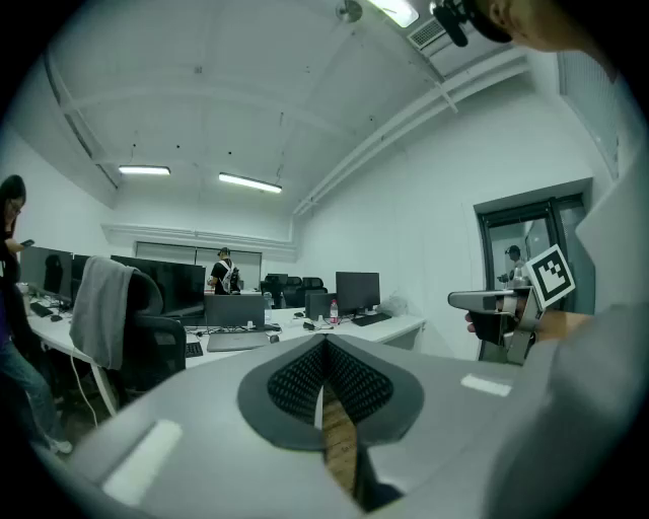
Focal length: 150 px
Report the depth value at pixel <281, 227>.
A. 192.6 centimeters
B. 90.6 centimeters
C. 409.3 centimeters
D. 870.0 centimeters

C

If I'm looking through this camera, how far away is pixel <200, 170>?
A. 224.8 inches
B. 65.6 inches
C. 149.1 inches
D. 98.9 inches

D

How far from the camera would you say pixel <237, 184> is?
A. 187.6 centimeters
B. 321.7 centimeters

B

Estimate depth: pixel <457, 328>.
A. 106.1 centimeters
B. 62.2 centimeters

A

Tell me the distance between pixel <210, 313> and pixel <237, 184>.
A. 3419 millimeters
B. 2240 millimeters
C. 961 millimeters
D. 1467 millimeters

A

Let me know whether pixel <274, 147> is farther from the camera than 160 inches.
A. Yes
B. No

B

